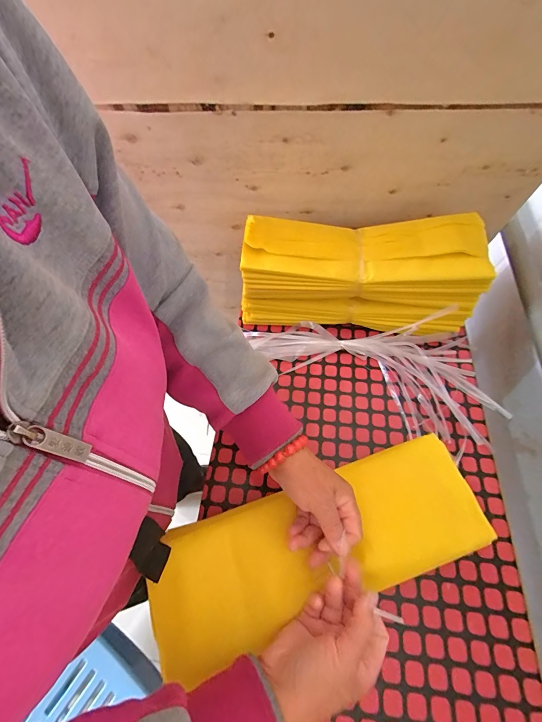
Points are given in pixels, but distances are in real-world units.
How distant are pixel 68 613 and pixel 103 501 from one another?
5.6cm

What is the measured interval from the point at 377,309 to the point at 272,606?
1.395ft

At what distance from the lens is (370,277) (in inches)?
18.41

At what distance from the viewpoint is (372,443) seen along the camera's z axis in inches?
18.73

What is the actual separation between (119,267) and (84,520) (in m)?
0.152

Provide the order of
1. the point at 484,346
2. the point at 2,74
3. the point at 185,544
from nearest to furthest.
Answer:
the point at 2,74
the point at 185,544
the point at 484,346

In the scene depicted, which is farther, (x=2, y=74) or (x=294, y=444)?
(x=294, y=444)

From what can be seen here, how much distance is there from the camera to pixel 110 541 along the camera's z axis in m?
0.194

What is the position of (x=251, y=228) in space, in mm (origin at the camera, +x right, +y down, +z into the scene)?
(-28, -198, 475)

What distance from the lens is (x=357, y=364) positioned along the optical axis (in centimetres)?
54.6

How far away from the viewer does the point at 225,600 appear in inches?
12.36

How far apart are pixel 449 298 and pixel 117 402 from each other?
1.630 ft

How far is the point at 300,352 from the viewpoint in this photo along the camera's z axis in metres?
0.531

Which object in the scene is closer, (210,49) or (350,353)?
(210,49)

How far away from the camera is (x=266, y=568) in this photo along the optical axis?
1.079ft

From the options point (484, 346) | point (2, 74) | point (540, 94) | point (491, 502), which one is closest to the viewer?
point (2, 74)

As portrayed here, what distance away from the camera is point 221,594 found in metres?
0.317

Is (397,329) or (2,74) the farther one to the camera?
(397,329)

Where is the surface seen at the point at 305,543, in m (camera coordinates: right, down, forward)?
(0.035, 0.186, 0.325)

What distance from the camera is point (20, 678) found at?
149 mm

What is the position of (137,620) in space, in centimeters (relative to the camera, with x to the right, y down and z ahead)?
(-28.2, 55.0, 67.5)

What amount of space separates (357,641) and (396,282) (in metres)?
0.421

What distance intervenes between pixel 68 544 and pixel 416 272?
1.623ft
